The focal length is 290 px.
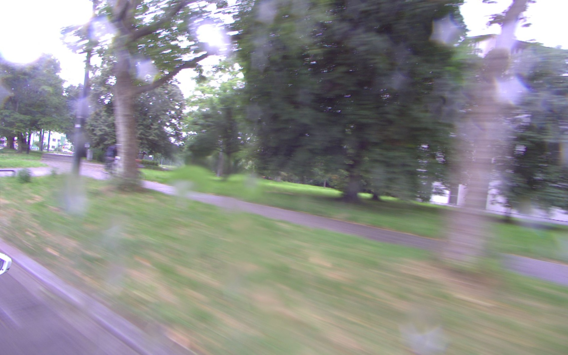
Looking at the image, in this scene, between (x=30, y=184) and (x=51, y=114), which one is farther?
(x=51, y=114)

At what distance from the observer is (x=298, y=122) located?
12.0m

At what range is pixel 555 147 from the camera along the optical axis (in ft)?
47.3

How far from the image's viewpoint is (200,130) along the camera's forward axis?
67.1 ft

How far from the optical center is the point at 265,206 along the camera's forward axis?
35.7ft

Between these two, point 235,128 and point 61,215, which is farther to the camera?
point 235,128

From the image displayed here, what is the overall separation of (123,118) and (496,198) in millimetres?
9910

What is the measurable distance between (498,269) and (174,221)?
19.4ft

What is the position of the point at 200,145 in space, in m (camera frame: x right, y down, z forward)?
(-6.02, -2.74, 20.63)

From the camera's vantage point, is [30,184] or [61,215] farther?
[30,184]

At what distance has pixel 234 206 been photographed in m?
9.85

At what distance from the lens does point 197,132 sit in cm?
2009

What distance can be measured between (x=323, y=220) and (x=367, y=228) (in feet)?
4.33

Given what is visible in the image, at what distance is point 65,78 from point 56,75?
2.60ft

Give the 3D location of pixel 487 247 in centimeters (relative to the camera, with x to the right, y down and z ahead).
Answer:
(269, 80, 388)

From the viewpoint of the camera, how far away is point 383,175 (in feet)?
38.8

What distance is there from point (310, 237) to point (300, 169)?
6.98 m

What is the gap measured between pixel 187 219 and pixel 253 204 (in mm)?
4550

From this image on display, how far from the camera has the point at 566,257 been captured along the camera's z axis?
7067 mm

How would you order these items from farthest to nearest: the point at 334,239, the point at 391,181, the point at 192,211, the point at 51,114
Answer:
the point at 51,114 > the point at 391,181 > the point at 192,211 > the point at 334,239

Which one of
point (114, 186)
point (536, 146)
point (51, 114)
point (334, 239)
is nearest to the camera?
point (334, 239)

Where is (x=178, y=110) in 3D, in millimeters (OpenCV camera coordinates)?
(-12503, -8426, 34253)

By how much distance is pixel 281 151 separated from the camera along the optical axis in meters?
17.4
